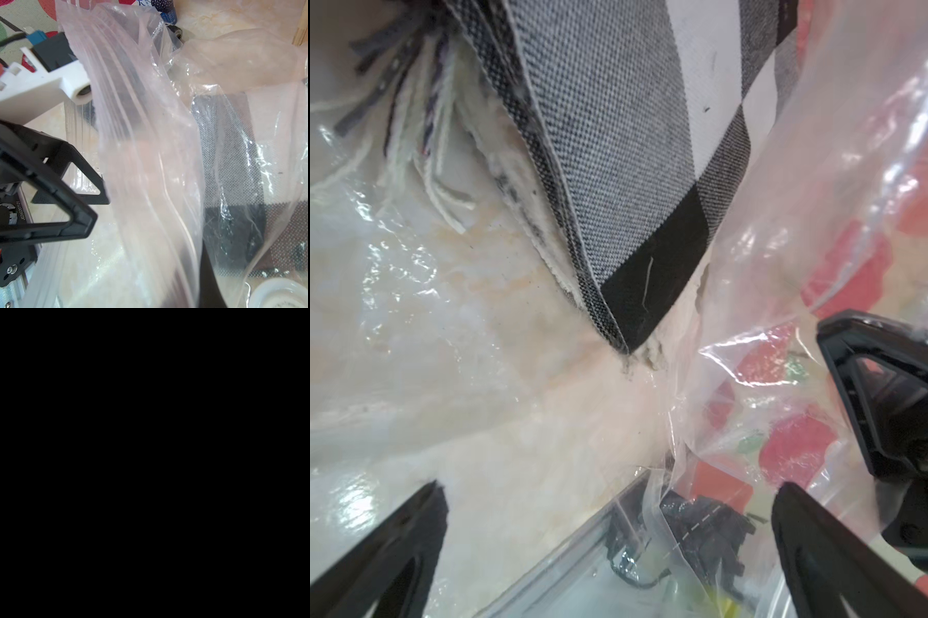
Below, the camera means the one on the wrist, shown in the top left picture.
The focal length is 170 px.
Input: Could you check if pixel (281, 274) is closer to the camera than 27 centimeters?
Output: yes
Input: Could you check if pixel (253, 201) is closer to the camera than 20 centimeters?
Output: yes
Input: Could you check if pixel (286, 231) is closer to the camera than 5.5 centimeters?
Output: no
